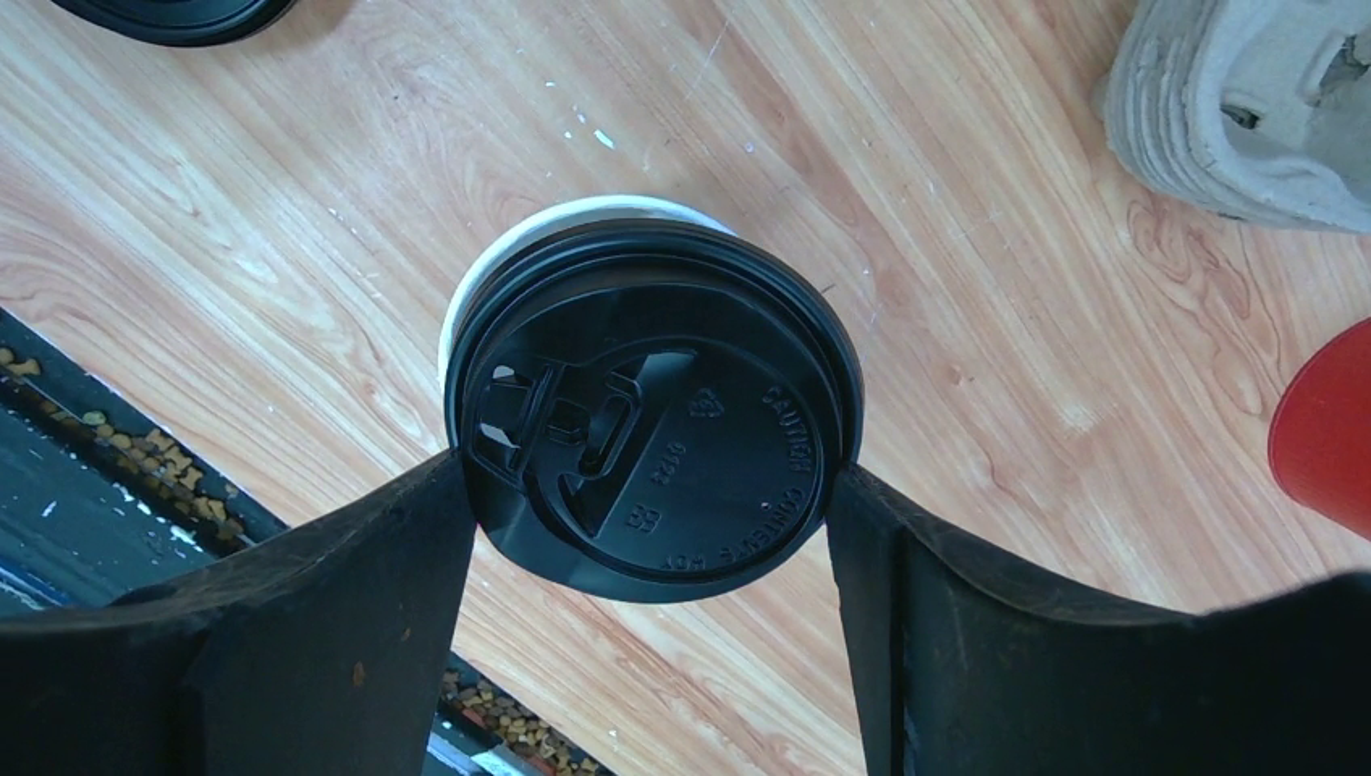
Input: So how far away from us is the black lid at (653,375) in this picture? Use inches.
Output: approximately 5.2 in
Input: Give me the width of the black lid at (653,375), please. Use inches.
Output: approximately 3.3 in
